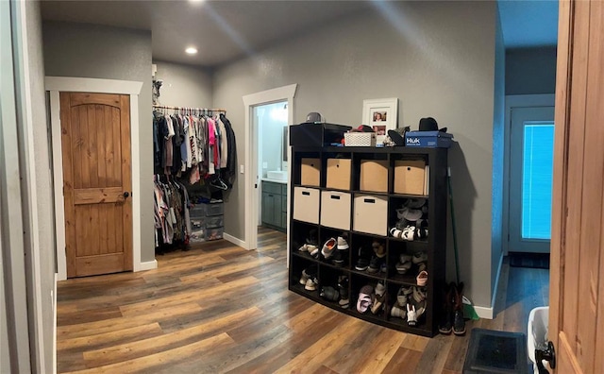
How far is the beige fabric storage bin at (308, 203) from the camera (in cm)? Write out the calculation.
Edges: (306, 187), (306, 222)
Real span ≈ 32.9 cm
Span in the image = 222 − 187 = 35 px
Focal length ≈ 390 px
Distance = focal length × real span ÷ span in the image = 390 × 32.9 ÷ 35 = 366.6 cm
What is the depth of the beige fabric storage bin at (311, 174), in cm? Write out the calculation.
Edges: (310, 157), (310, 186)
Real span ≈ 27.2 cm
Span in the image = 186 − 157 = 29 px
Distance = focal length × real span ÷ span in the image = 390 × 27.2 ÷ 29 = 365.8 cm
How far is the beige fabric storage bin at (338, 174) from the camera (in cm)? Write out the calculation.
Edges: (338, 158), (338, 189)
Real span ≈ 27.6 cm
Span in the image = 189 − 158 = 31 px
Distance = focal length × real span ÷ span in the image = 390 × 27.6 ÷ 31 = 347.2 cm
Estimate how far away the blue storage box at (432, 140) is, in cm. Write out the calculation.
Edges: (405, 138), (453, 140)
Real span ≈ 36.3 cm
Span in the image = √((453 − 405)² + (140 − 138)²) = 48 px
Distance = focal length × real span ÷ span in the image = 390 × 36.3 ÷ 48 = 294.9 cm
